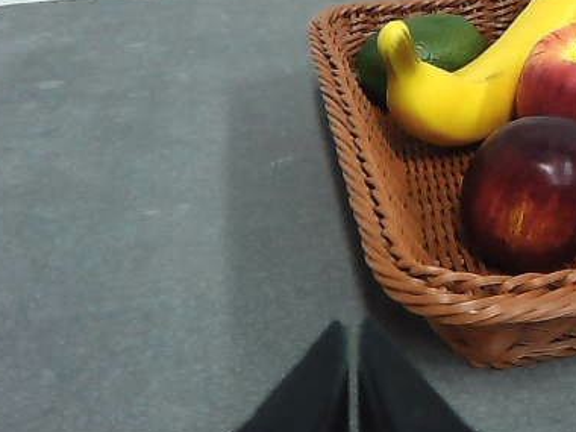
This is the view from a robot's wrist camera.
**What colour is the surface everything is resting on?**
Grey

**Quick one: the green fruit at column 431, row 43 or the plum at column 534, row 193, which is farther out from the camera?**
green fruit

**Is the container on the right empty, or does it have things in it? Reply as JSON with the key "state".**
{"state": "has things in it"}

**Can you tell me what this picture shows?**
A woven wicker basket holding a banana and other fruit sits on a grey surface, with the dark tips of a gripper visible at the bottom.

